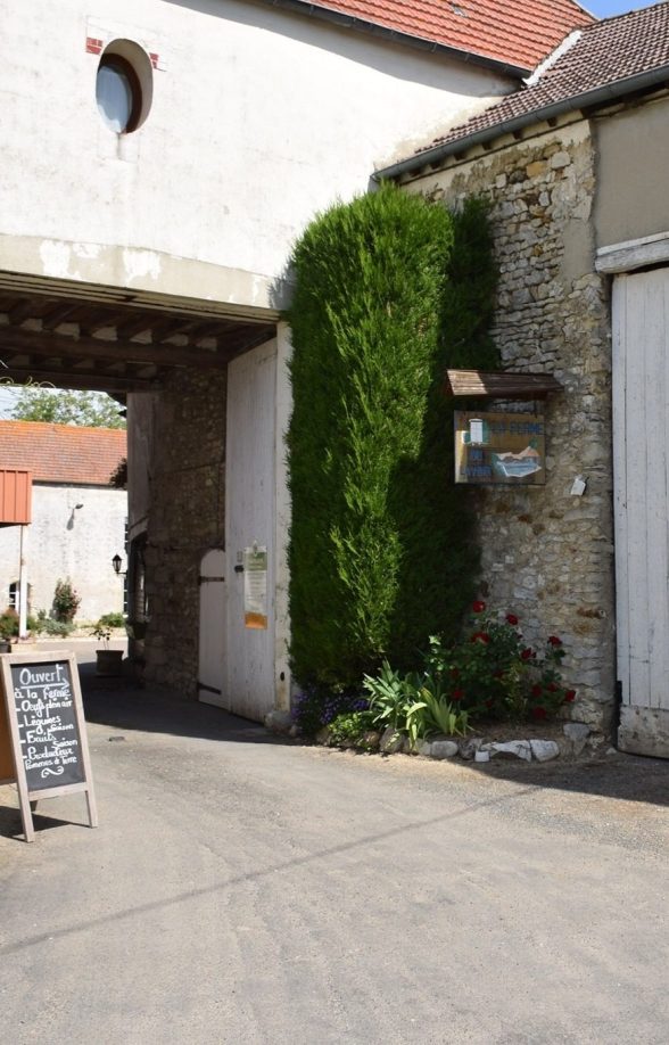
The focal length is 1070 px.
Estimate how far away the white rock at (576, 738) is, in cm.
851.6
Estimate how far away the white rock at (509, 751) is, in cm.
829.7
